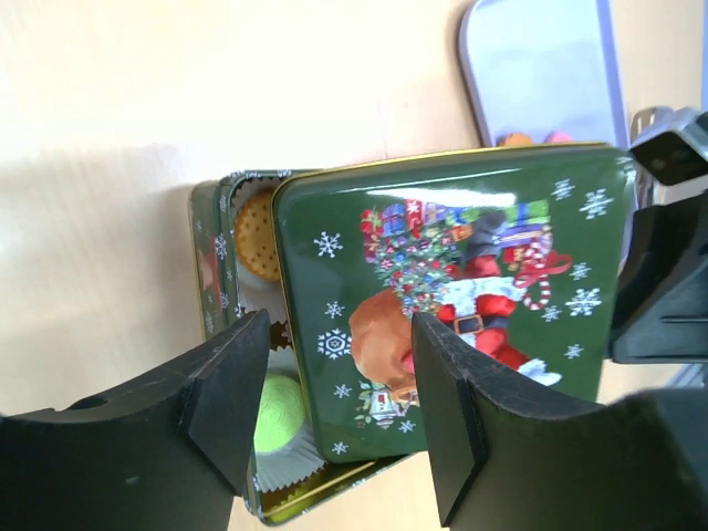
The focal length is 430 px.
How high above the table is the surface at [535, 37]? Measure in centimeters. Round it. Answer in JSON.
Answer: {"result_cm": 0}
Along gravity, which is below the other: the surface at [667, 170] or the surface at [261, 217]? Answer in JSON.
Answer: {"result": "surface at [261, 217]"}
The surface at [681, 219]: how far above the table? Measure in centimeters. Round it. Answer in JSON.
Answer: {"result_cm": 13}
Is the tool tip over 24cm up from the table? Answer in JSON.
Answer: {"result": false}
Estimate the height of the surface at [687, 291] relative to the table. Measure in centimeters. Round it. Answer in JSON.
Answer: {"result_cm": 15}
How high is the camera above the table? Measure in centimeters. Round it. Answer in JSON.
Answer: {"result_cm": 23}
